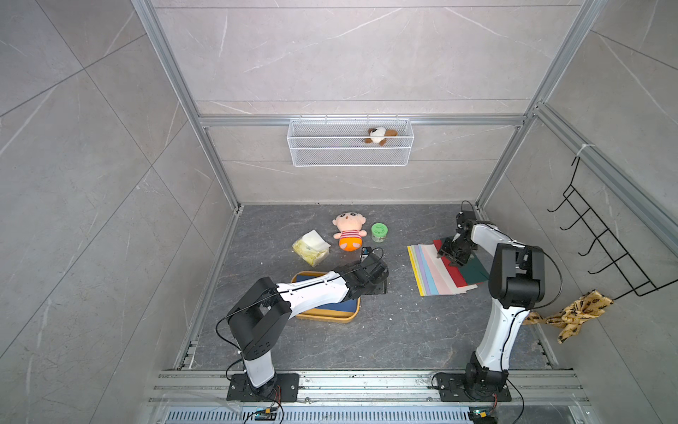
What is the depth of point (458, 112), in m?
0.93
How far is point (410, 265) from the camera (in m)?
1.02
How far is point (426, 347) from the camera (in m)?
0.82
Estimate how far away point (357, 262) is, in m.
0.70
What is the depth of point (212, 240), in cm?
106.5
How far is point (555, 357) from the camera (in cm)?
84.6
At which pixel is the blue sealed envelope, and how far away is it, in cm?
(350, 305), 87.2 cm
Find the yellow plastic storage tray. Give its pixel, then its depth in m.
(337, 312), 0.865 m
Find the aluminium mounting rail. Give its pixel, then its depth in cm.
(561, 387), 76.1 cm
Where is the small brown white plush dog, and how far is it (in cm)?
(374, 131), 89.3 cm
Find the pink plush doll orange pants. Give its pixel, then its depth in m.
(350, 223), 1.050 m
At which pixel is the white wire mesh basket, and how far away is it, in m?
(368, 142), 0.902 m
